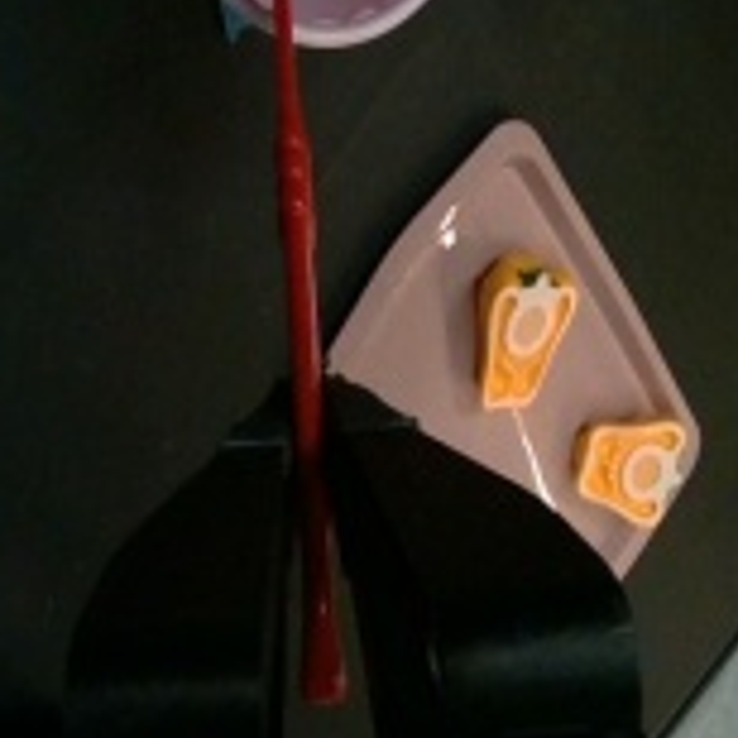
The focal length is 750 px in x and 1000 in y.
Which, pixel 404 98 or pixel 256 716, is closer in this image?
pixel 256 716

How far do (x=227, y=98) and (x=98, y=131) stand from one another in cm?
4.9

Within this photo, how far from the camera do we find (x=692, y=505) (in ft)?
1.48

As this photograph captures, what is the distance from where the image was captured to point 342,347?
0.32 m

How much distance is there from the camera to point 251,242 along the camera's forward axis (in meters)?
0.30

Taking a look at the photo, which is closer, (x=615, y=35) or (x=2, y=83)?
(x=2, y=83)

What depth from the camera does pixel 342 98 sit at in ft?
0.97

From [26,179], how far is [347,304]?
136mm

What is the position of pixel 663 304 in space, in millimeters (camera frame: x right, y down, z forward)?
(148, -25, 395)

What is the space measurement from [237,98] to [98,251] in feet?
0.23

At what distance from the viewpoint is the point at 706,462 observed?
1.454 ft

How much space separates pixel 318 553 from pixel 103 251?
0.630ft

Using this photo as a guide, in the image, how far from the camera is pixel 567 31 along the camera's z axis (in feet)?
1.07

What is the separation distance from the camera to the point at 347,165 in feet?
1.00

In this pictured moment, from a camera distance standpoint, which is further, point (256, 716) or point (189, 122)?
point (189, 122)

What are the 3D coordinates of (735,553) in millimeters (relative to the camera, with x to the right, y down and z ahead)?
(219, 82, 479)

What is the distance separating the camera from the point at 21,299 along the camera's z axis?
0.898 feet
